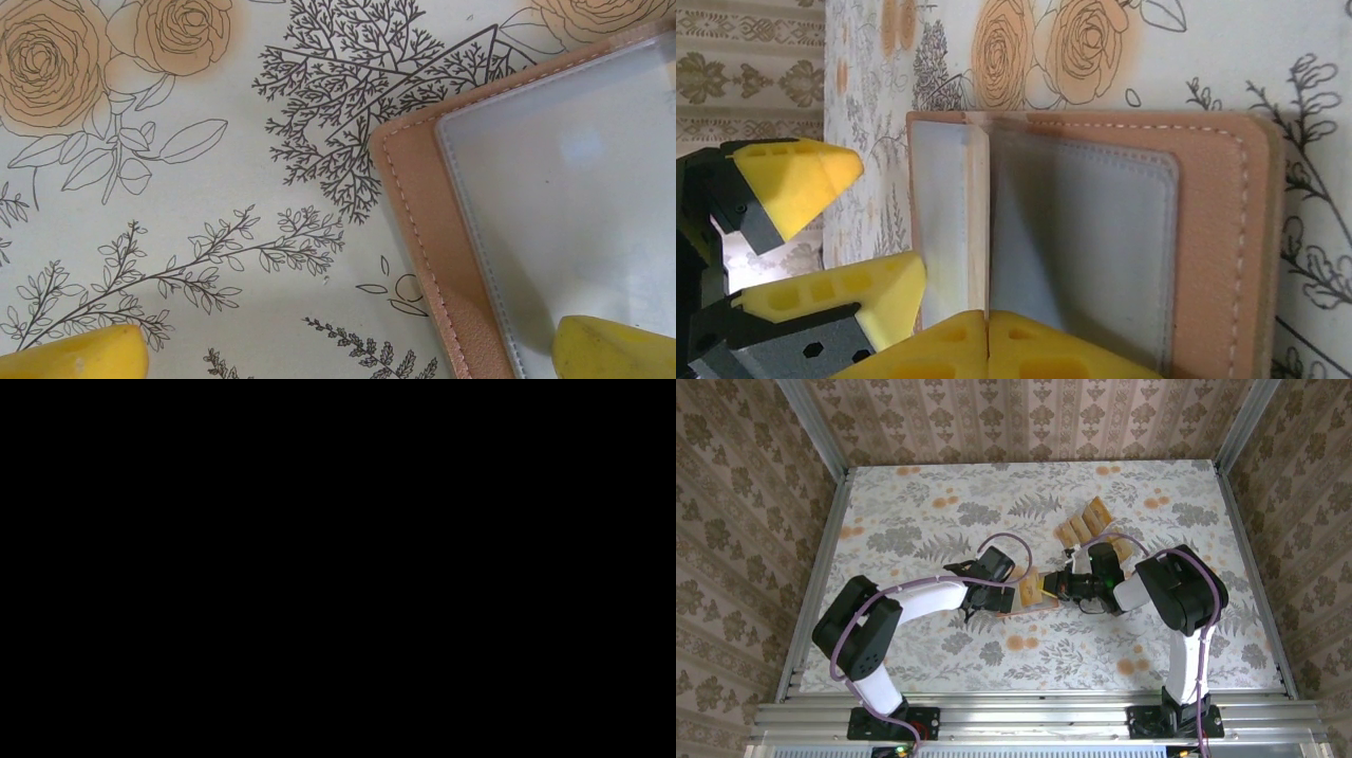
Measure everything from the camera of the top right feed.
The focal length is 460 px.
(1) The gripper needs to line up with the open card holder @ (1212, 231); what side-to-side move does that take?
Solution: 3.1 cm to the right.
